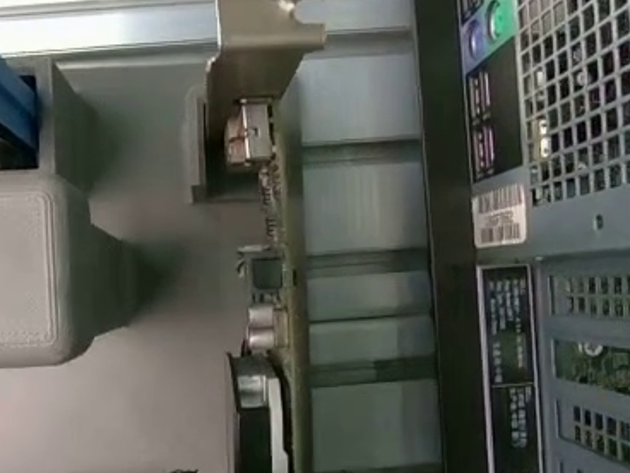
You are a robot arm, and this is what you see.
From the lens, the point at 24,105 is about 18.5 centimetres away.
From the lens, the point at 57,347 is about 9.5 centimetres away.
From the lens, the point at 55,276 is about 9.5 centimetres away.
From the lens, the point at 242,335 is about 23.8 centimetres away.
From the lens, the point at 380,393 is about 24.8 centimetres away.
